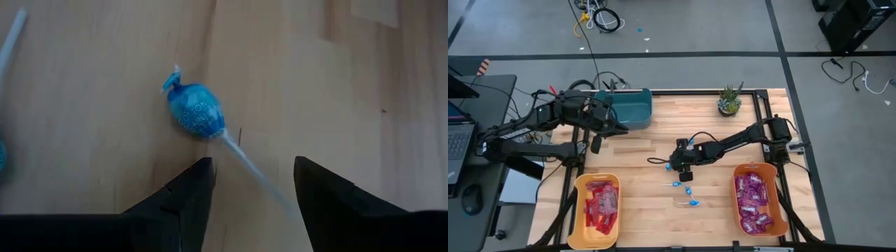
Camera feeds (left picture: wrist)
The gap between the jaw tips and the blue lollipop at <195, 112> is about 4 cm.
